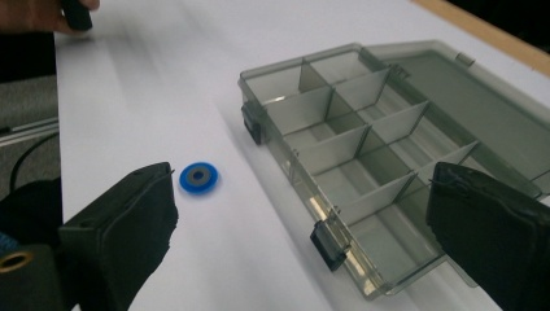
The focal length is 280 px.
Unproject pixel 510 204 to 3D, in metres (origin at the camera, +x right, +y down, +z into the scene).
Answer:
(0.052, 0.011, 0.062)

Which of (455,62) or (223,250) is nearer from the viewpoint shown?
(223,250)

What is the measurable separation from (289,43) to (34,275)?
0.351 meters

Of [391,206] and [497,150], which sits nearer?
[391,206]

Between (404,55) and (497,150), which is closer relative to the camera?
(497,150)

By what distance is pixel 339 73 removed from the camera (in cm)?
29.3

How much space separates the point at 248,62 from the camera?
1.068 ft

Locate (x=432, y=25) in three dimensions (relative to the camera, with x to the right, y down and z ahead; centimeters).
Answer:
(22.9, -18.8, 40.5)

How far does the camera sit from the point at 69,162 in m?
0.230

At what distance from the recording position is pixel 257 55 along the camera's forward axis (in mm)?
336

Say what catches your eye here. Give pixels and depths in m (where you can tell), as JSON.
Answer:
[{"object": "box", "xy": [362, 175], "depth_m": 0.232}, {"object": "ring", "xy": [197, 176]}]

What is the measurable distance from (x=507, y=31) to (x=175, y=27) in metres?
1.604

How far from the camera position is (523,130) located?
0.266 m

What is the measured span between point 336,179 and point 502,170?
11.5 cm

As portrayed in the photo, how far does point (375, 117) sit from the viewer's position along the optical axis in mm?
275

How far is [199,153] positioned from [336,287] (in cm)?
14.8

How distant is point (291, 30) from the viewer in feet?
1.234

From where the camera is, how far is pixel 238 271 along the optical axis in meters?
0.182
